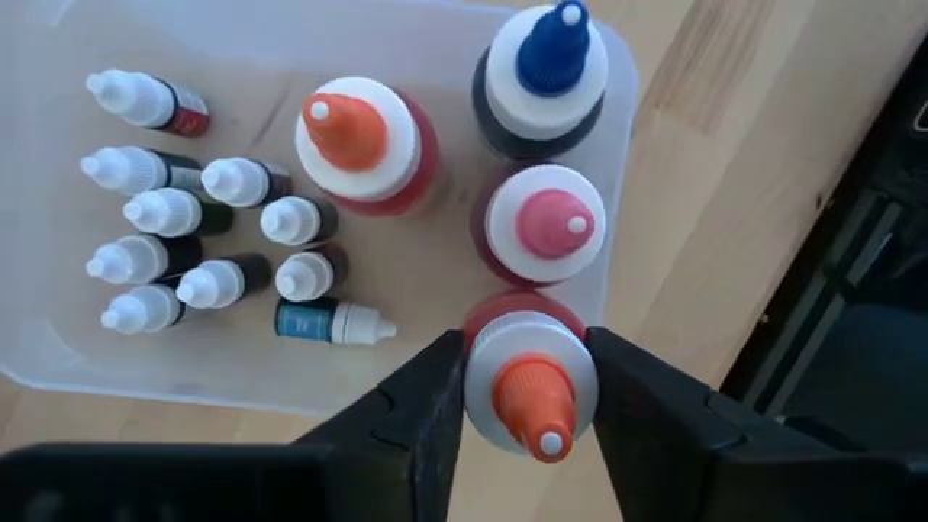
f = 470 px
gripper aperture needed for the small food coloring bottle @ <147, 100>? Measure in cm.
1.7 centimeters.
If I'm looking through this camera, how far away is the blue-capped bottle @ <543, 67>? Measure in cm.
9.5 centimeters.
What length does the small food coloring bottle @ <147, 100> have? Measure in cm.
4.5 centimeters.
